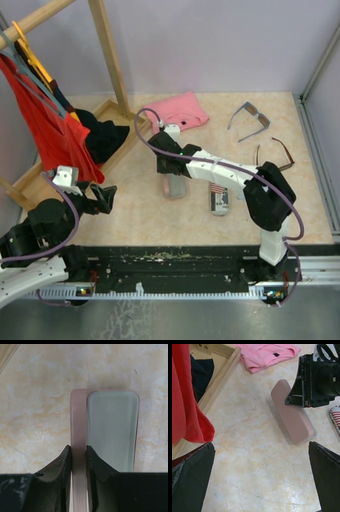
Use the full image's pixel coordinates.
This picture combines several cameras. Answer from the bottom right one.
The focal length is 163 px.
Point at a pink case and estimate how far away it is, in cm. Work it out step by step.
Position in the image: (292, 418)
Edges: (275, 384), (306, 441)
Span in pixels = sqrt((306 - 275)^2 + (441 - 384)^2) = 65 px
True span ≈ 16.7 cm
Distance = focal length * true span / span in pixels = 163 * 16.7 / 65 = 41.9 cm
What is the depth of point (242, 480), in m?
0.379
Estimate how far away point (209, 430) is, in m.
0.282
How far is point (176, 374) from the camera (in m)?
0.147
